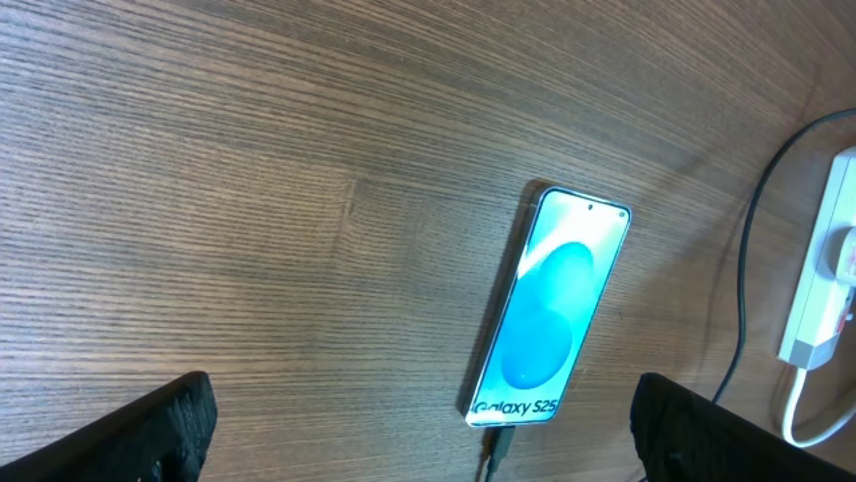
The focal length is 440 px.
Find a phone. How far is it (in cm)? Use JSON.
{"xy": [578, 225], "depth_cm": 23.4}
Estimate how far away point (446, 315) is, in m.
0.227
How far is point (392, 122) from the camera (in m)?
0.183
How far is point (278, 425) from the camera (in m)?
0.205
